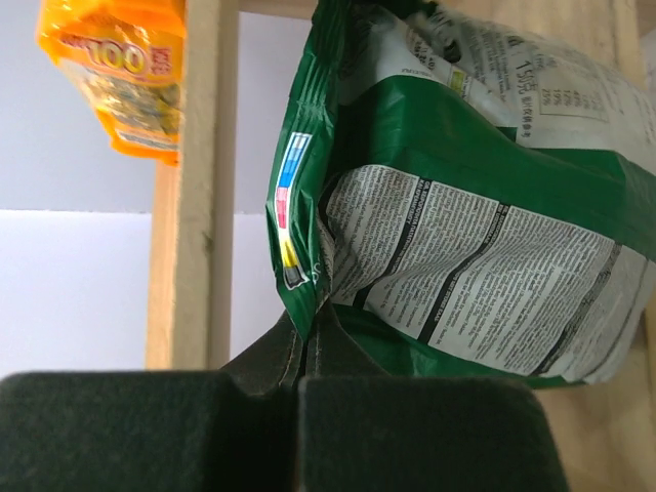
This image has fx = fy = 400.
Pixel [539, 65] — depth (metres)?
0.165 metres
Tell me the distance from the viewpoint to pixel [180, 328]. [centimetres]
14.6 centimetres
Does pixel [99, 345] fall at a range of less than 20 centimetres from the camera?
no
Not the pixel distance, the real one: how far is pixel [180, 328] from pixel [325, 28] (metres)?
0.111 metres
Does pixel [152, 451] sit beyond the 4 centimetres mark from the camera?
no
